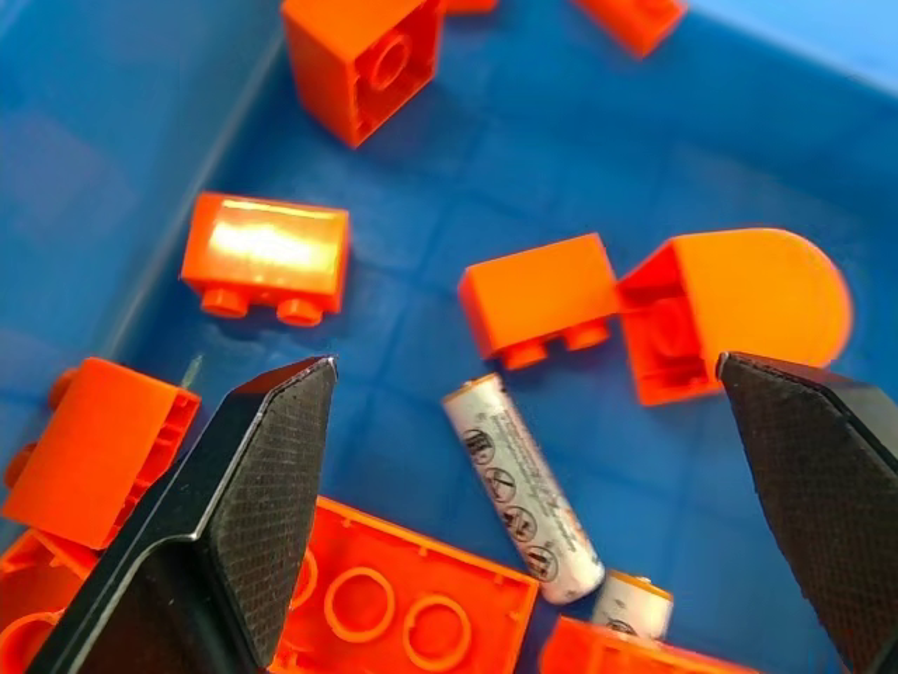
length (the batteries): 5.2 cm
breadth of the batteries: 1.4 cm
depth to the orange brick: 10.8 cm
